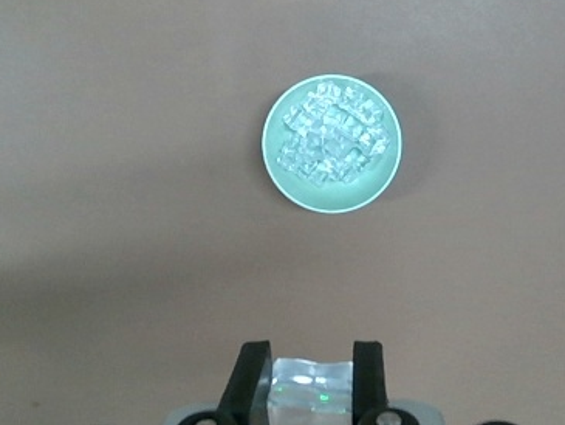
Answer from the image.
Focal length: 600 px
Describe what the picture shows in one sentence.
A black-fingered gripper holds a clear, shiny piece at the bottom of the view, while a pale green bowl of clear cube-like pieces sits on a plain brownish-grey surface.
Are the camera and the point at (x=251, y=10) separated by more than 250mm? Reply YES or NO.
YES
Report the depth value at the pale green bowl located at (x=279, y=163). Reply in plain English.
The distance from the camera to the pale green bowl located at (x=279, y=163) is 603mm.
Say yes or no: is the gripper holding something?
Yes, a clear object.
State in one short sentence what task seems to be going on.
The gripper seems to be moving clear, ice-like pieces to or from a bowl.
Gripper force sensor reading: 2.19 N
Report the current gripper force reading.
2.19 N
